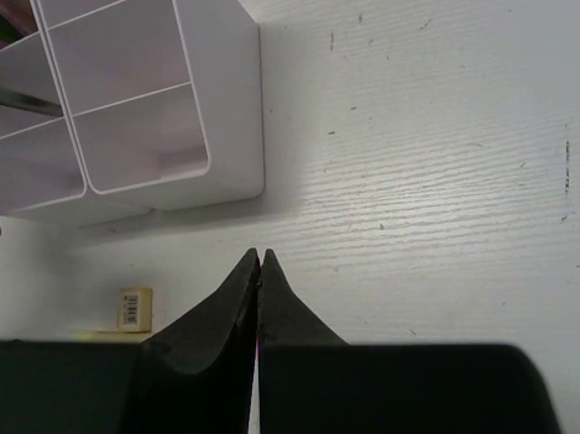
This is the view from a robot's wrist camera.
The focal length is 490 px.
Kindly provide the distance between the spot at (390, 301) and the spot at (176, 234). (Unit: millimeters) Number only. 168
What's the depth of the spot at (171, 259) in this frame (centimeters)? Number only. 36.5
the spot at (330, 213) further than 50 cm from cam No
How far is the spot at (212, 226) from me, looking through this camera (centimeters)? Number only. 35.6
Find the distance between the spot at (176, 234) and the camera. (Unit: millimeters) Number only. 368
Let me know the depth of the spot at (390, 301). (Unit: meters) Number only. 0.295
